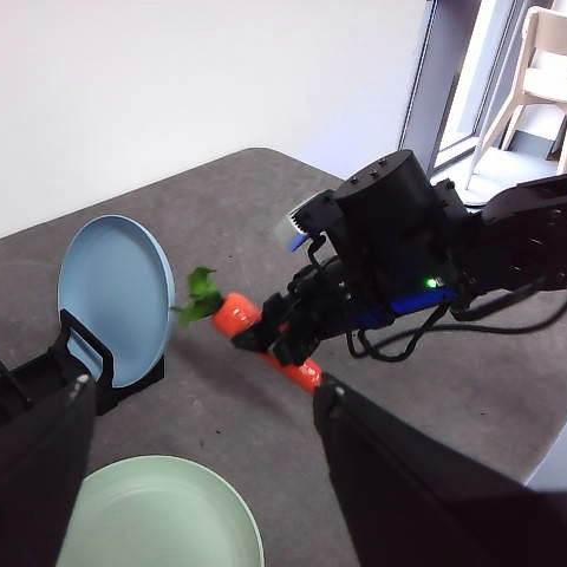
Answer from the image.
gripper aim correction toward the green plate seen at (162, 517): Left: 2 inches, down: 13 inches
approach-axis distance from the jaw tips to the green plate seen at (162, 517): 11 inches
